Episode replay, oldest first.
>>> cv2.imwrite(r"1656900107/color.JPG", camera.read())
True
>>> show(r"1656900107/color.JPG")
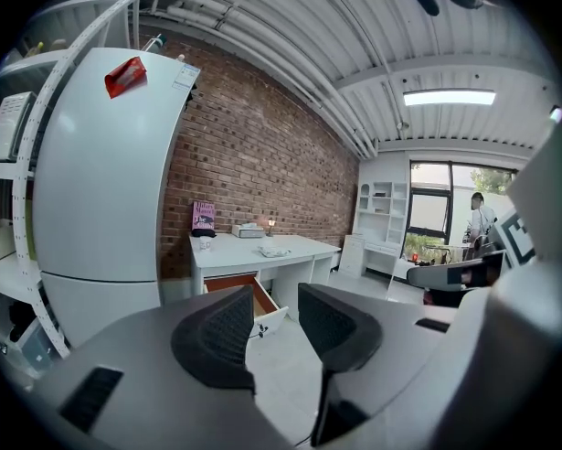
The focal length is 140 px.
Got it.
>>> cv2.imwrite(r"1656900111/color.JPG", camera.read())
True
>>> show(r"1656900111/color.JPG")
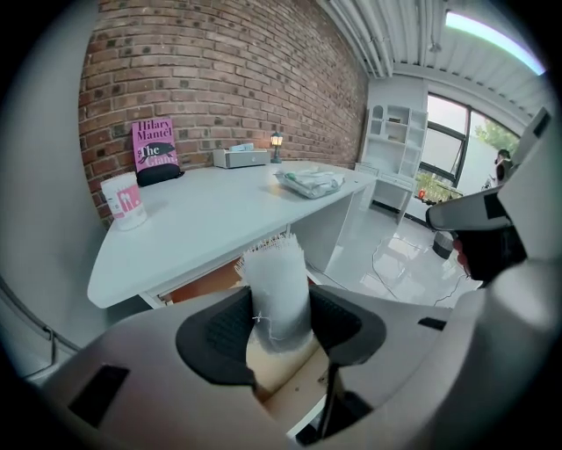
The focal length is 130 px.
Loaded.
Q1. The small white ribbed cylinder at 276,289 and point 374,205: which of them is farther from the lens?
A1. Point 374,205

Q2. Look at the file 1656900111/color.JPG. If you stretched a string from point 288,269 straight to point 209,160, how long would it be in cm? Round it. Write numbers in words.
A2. Seventy-one centimetres

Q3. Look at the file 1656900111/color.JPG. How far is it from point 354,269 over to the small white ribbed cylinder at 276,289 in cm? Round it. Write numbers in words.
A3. One hundred twenty-two centimetres

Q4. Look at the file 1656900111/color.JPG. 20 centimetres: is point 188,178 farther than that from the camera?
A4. Yes

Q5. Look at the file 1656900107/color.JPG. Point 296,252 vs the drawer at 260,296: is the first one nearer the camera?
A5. No

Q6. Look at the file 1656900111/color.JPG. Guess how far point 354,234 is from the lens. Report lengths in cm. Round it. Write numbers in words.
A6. One hundred forty-eight centimetres

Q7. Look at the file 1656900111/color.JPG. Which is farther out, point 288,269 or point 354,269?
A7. Point 354,269

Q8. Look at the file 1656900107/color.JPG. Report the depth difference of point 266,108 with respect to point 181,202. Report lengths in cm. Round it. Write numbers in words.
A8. Twenty-nine centimetres

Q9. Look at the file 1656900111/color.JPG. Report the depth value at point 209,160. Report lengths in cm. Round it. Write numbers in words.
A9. Fifty-eight centimetres

